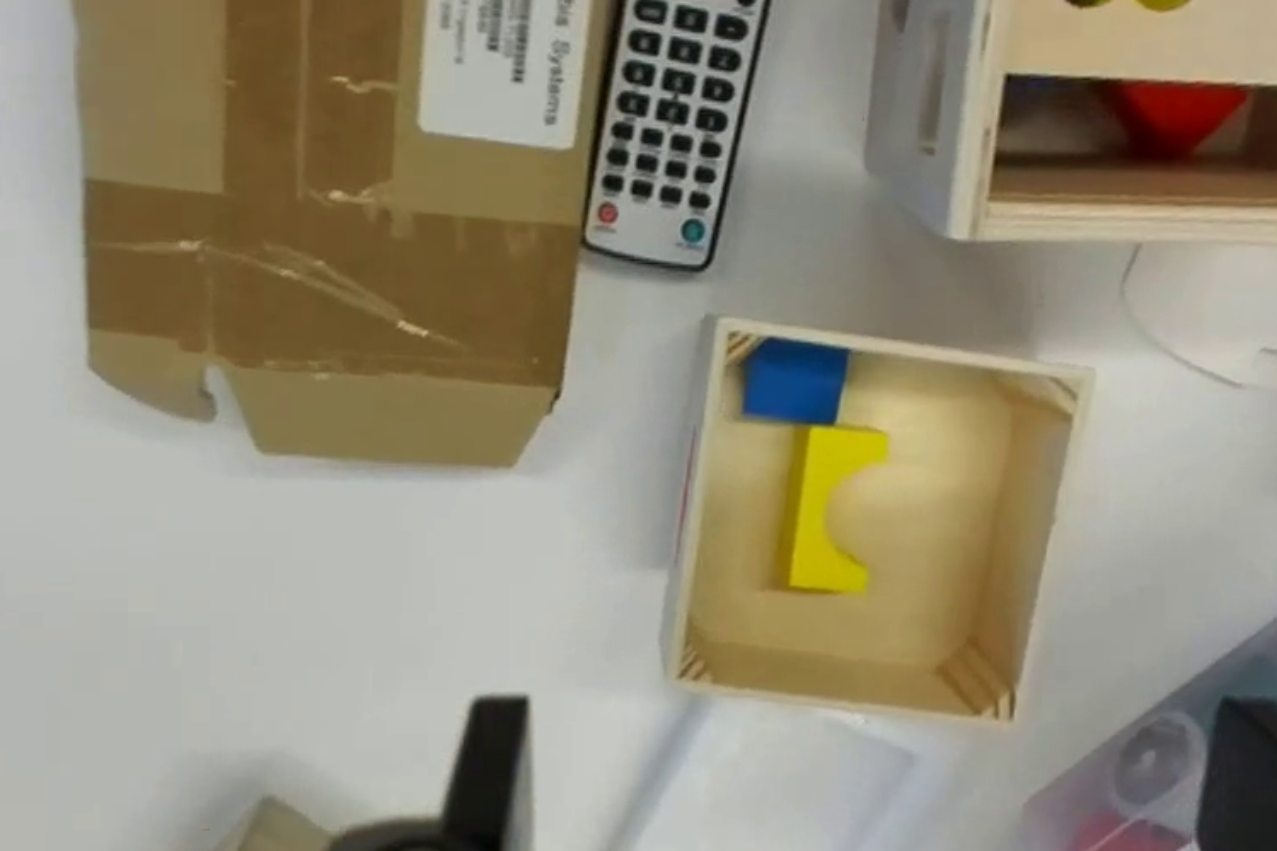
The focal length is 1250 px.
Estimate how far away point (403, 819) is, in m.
0.586
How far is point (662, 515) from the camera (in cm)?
50.7
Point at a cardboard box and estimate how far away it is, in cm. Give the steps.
Location: (335, 246)
Edges: (86, 225), (578, 225)
Size in pixels = 578 − 86 = 492 px
Real size ≈ 15.6 cm
Depth = focal length × real size / size in pixels = 1250 × 15.6 / 492 = 39.6 cm
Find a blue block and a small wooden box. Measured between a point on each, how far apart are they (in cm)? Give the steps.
Blue block: at (797, 370), depth ≈ 46.1 cm
Small wooden box: at (911, 647), depth ≈ 50.5 cm
Difference in the image plane ≈ 11.6 cm
Depth difference = 50.5 − 46.1 = 4.4 cm
Distance = √(difference in the image plane² + depth difference²) = √(11.6² + 4.4²) = 12.4 cm
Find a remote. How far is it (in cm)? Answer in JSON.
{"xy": [660, 115], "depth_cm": 42.6}
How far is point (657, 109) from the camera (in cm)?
42.6
